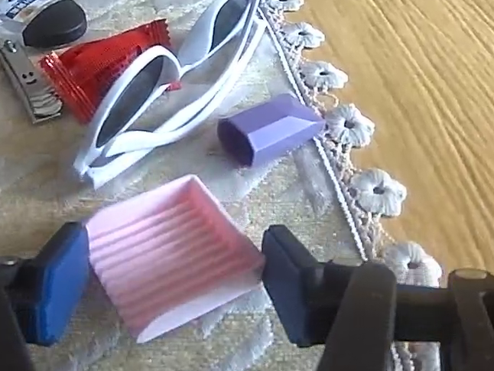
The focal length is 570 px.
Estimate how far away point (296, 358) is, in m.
0.145
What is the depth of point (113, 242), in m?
0.147
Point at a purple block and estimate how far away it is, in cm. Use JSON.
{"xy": [271, 137], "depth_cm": 19.8}
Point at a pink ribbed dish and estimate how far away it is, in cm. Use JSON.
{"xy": [171, 248], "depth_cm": 14.5}
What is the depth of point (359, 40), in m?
0.273
